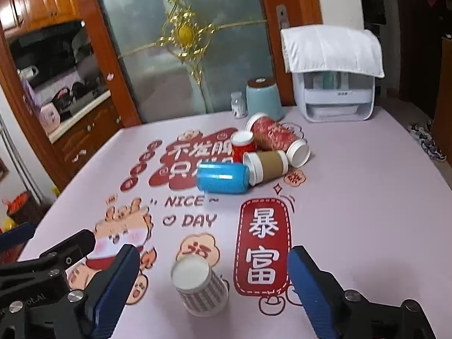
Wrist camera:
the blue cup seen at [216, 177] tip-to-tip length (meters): 0.110
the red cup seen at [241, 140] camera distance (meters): 0.516
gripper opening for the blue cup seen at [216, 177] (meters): 0.065
